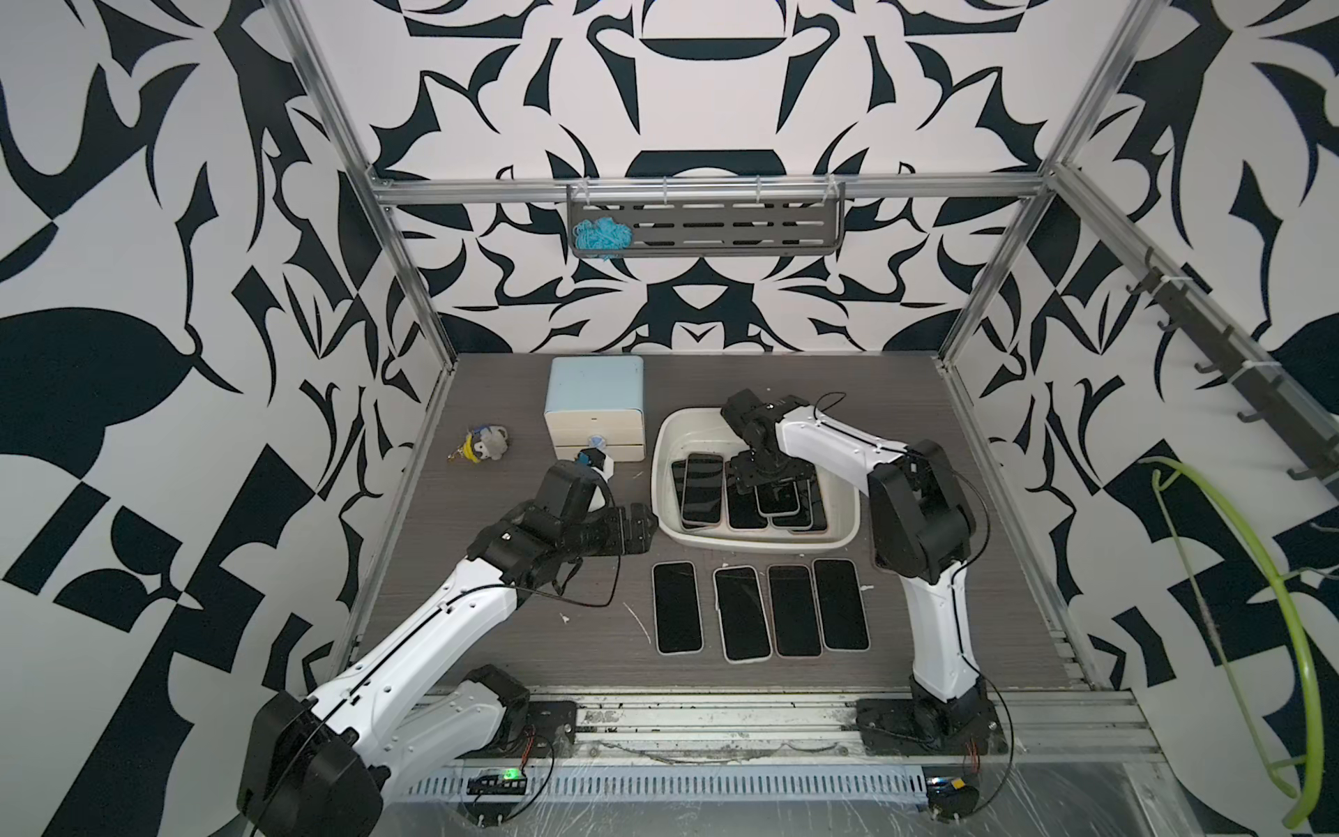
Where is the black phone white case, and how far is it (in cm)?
(791, 587), 88.2 cm
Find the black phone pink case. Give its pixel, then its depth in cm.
(678, 620), 84.9 cm
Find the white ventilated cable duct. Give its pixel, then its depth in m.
(487, 787), 0.739 m
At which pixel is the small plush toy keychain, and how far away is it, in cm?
(487, 443), 100.9 cm
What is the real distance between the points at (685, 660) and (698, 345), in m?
0.688
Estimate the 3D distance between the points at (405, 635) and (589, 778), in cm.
41.5
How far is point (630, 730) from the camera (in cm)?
76.4
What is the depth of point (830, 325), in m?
1.216
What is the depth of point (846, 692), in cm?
79.7
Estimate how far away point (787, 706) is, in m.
0.787
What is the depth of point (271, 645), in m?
0.733
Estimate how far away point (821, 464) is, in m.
0.670
